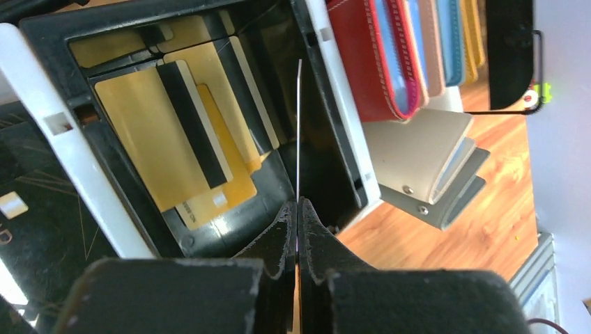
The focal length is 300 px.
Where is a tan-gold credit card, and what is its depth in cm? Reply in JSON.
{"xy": [208, 205], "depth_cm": 20.5}
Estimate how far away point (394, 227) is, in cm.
32.9
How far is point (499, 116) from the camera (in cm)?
43.0
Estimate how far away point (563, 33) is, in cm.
44.0
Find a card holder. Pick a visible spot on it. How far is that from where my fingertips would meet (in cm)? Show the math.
Where the fingertips would meet: pixel (298, 205), depth: about 14.9 cm
Card holder: pixel (372, 50), depth: about 15.6 cm
Ahead = object depth - fingertip depth = 15.6 - 14.9 = 0.7 cm
Right of the fingertips: about 3.9 cm
Down from the fingertips: about -8.0 cm
Straight-line distance = sqrt(ahead^2 + right^2 + down^2) = sqrt(0.7^2 + 3.9^2 + (-8.0)^2) = 8.9 cm
